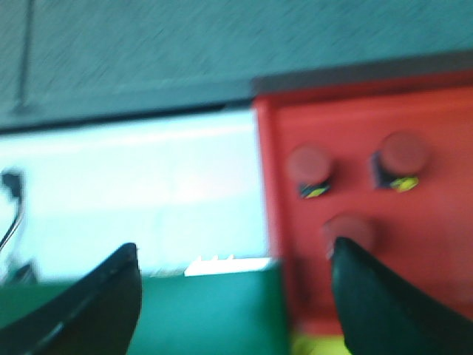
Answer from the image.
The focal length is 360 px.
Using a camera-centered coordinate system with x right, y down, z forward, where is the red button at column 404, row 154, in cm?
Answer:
(13.5, -1.1, 29.1)
